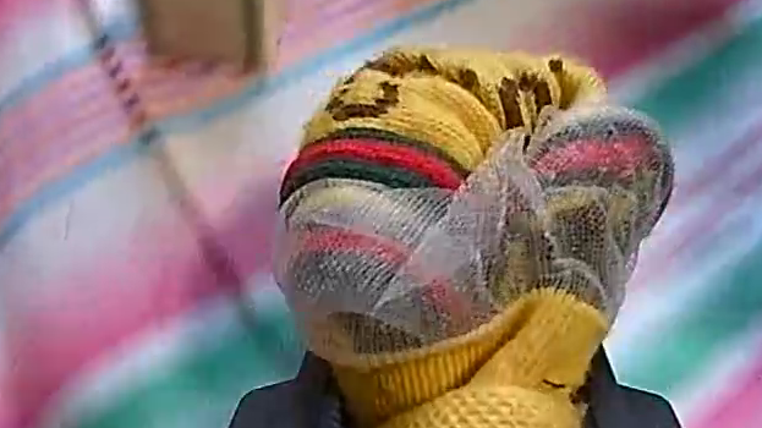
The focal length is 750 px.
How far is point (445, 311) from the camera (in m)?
0.089
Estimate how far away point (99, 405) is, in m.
0.120
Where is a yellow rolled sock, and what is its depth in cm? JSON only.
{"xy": [471, 242], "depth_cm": 9.2}
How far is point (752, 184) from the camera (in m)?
0.159
